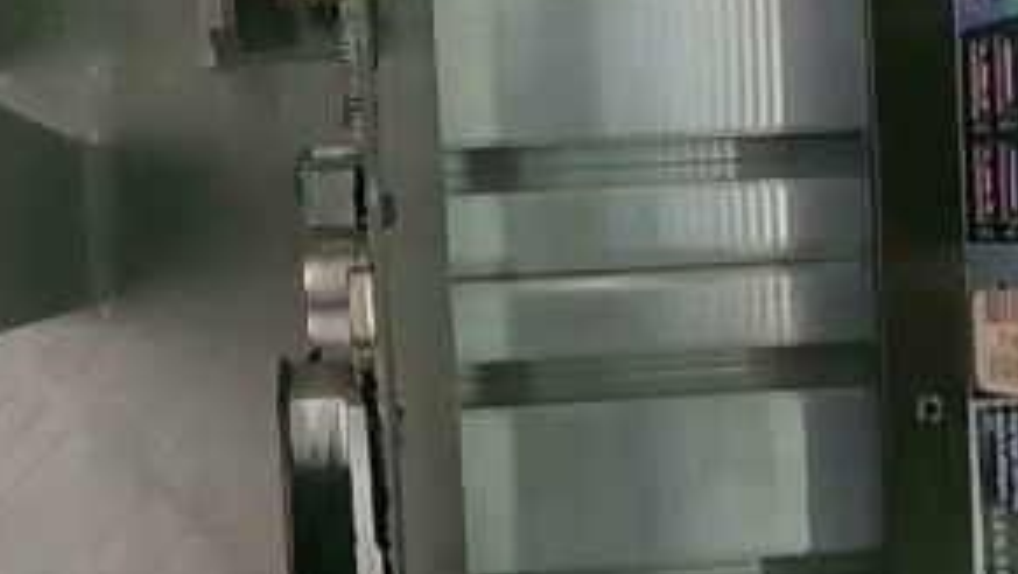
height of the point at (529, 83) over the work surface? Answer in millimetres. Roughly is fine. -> 0 mm.
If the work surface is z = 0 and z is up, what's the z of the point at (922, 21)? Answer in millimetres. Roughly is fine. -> 20 mm.
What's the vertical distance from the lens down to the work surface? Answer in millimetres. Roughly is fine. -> 252 mm.
